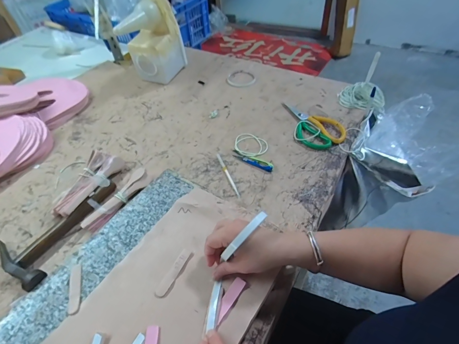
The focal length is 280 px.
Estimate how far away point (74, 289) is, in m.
0.42
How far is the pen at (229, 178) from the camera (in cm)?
58.0
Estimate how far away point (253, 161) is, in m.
0.60
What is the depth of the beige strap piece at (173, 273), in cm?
43.0
